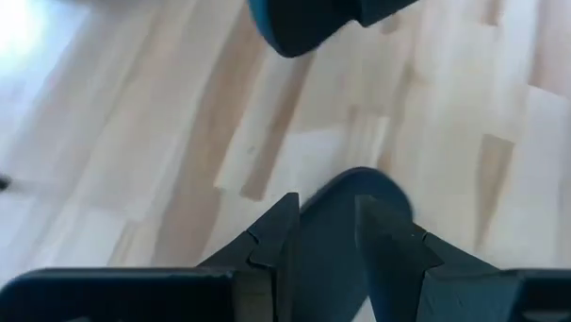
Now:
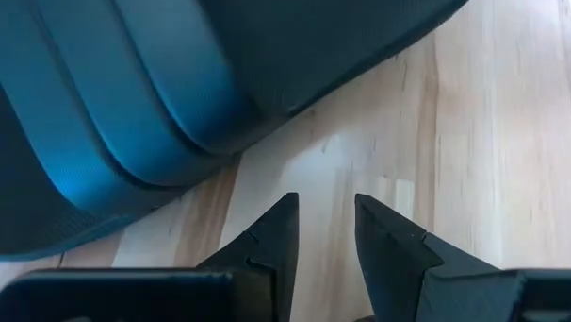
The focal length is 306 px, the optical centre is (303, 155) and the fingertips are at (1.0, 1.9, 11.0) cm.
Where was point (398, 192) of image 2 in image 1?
[379, 124]
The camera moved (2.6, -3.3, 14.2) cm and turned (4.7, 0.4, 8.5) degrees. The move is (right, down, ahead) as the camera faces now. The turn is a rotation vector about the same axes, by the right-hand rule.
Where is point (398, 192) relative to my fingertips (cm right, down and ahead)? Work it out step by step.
Same point in image 1: (379, 124)
Lens distortion: small
With the camera's turn undone = (379, 124) rotated by (-4.7, -0.4, -8.5) degrees = (373, 139)
Shift in y = 139 - 192 = -53 px
Pixels from centre = 139 - 155 = -16 px
Depth = (focal length × move down - pixels from centre × move ahead) / shift = (306 × (-3.3) - (-16) × 14.2) / (-53) = (-1009.8 - (-227.2)) / (-53) = -782.6 / (-53) = 14.8 cm
Right of the camera = (x - centre x) × depth / focal length = (398 - 303) × 14.8 / 306 = 4.6 cm
Down from the camera = (y - centre y) × depth / focal length = (192 - 155) × 14.8 / 306 = 1.8 cm
From the fingertips = (right, down, depth) - fingertips = (4.6, 1.8, 14.8) - (1.0, 1.9, 11.0) = (3.6, -0.1, 3.8) cm
Between the fingers? no
